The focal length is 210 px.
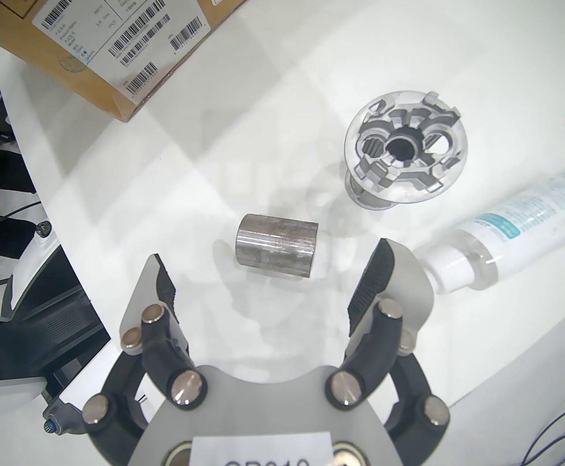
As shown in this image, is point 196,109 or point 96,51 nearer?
point 96,51

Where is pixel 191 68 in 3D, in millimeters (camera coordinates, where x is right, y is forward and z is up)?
(-84, 195, 161)

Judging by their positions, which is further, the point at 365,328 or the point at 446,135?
the point at 446,135

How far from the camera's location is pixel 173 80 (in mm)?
199

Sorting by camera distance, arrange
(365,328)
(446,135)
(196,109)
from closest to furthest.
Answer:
(365,328) < (446,135) < (196,109)

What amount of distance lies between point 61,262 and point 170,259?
24.34 inches

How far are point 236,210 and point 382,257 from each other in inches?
4.82

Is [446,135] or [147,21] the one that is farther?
[147,21]

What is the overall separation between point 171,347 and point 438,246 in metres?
0.150

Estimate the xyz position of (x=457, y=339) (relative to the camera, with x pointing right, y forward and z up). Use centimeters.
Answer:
(12.5, 14.2, -7.2)

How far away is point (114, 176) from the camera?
21.1cm

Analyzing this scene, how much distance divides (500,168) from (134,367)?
0.239 metres

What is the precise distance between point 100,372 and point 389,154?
0.673 meters

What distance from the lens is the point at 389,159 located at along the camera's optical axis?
100 mm

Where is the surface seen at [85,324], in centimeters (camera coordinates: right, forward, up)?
(-56.9, 60.6, -26.1)

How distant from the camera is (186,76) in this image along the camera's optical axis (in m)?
0.196

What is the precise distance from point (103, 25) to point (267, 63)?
0.124m

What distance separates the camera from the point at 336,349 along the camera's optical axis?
0.524ft

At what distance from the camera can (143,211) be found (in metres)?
0.201

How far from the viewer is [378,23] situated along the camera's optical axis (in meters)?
0.159

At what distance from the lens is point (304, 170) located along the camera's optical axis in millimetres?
169

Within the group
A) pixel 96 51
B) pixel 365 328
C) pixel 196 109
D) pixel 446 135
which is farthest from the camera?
pixel 196 109

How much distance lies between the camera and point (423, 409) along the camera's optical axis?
2.38 inches
